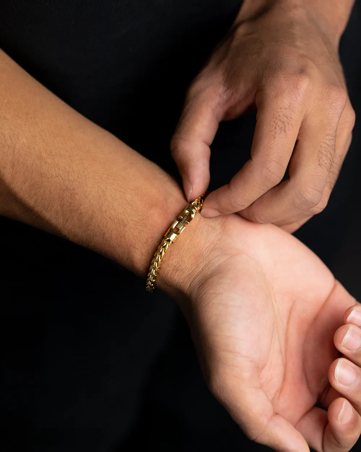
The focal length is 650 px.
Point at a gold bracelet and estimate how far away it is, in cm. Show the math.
Position in the image: (172, 238)
Endpoints: (146, 288), (204, 193)
Span in the image = √((204 - 146)² + (288 - 193)²) = 111 px
Actual span ≈ 5.7 cm
Distance from the camera = focal length × actual span / span in the image = 650 × 5.7 / 111 = 33.4 cm
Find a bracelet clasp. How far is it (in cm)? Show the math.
Position in the image: (181, 222)
Endpoints: (168, 238), (194, 206)
Span in the image = √((194 - 168)² + (238 - 206)²) = 41 px
Actual span ≈ 2.1 cm
Distance from the camera = focal length × actual span / span in the image = 650 × 2.1 / 41 = 33.3 cm
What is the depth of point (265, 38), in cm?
34.9
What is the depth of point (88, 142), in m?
0.335
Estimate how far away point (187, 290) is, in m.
0.331
